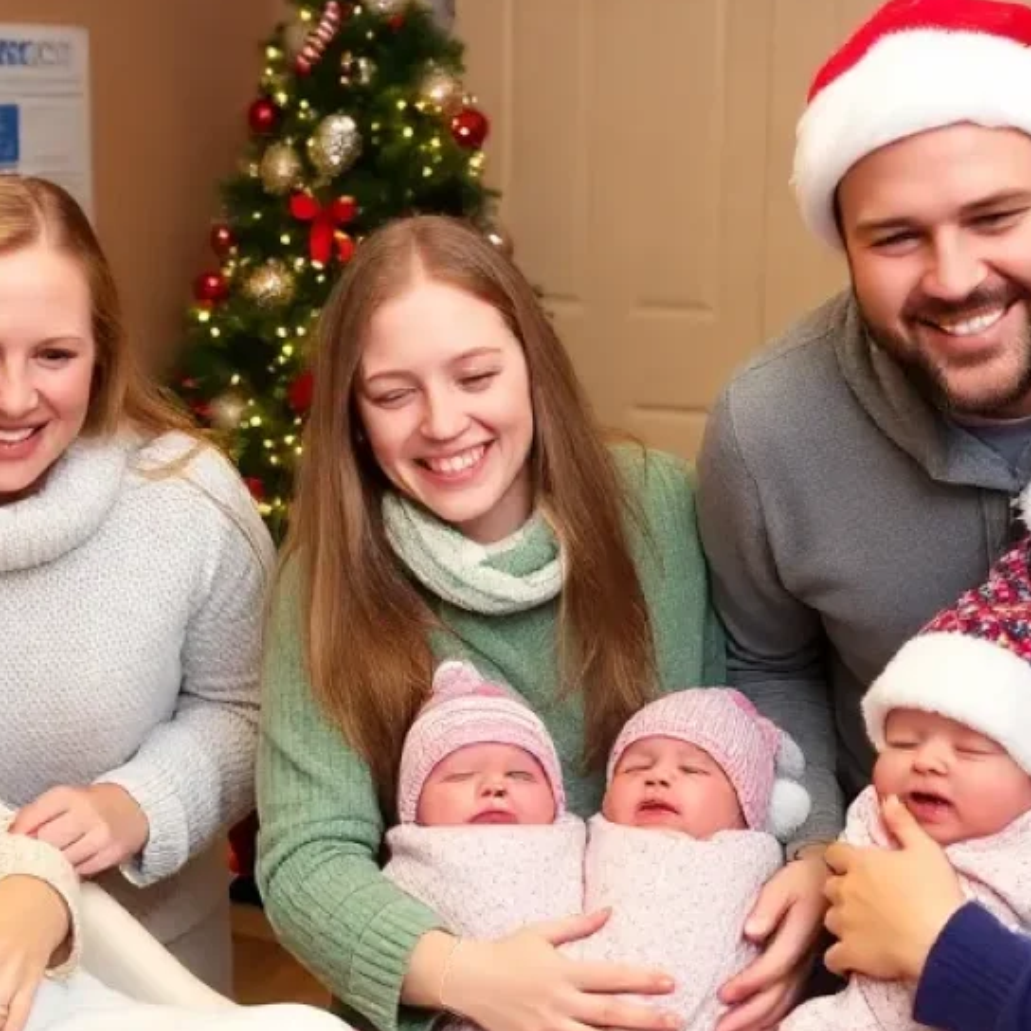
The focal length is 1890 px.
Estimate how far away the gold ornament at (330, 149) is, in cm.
411.7
